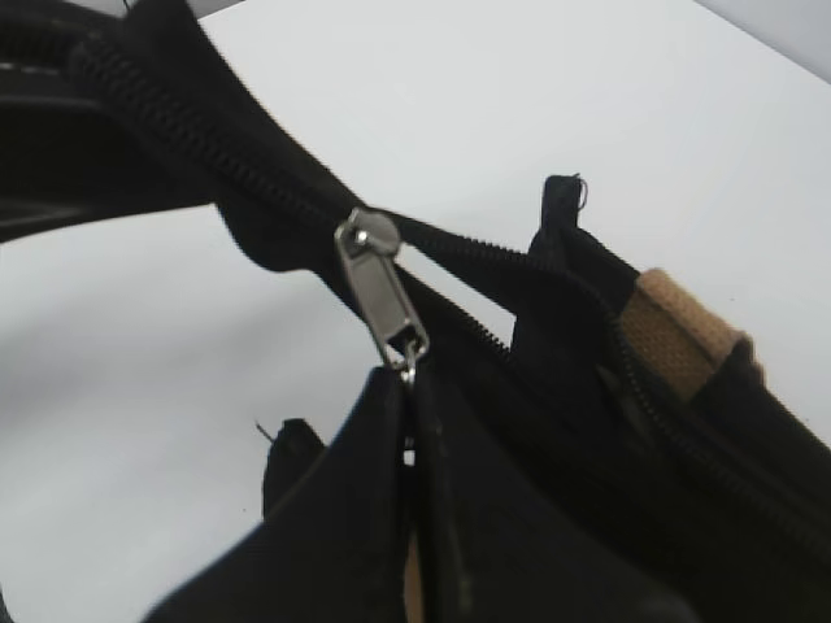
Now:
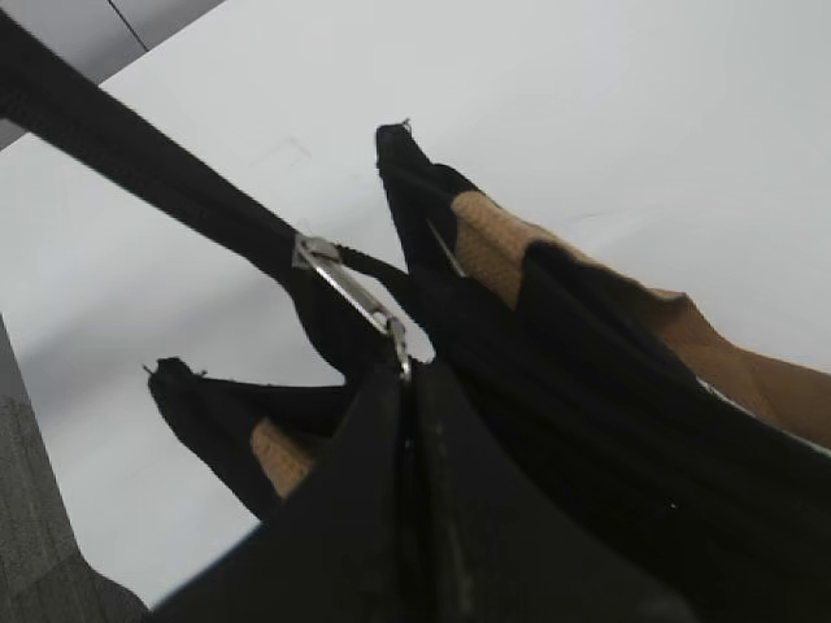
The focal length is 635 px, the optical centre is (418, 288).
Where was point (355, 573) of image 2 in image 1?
on the gripper
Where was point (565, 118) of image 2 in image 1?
[617, 194]
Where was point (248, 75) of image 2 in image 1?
[279, 86]
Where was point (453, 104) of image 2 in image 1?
[501, 158]
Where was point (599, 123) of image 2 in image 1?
[652, 206]
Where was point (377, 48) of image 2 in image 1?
[423, 86]
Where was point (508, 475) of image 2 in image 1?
on the gripper
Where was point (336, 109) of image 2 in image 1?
[374, 140]
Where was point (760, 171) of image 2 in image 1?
[815, 284]
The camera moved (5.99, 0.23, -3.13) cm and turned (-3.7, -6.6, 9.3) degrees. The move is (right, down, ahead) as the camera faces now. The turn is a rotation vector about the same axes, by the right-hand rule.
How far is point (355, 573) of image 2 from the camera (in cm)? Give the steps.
In image 1: it moves with the camera, so can't triangulate
Depth ≈ 6.2 cm
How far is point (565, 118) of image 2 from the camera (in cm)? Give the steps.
In image 1: (617, 194)
Lens distortion: small
Corrected for the turn = (617, 194) rotated by (3.7, 6.6, -9.3) degrees = (681, 108)
Disparity in x = 681 - 565 = 116 px
Pixels from centre = 681 - 418 = 263 px
Depth = (focal length · move right - pixels from centre · move ahead) / disparity = (635 · 5.99 - 263 · (-3.13)) / 116 = (3803.65 - (-823.19)) / 116 = 4626.84 / 116 = 39.9 cm
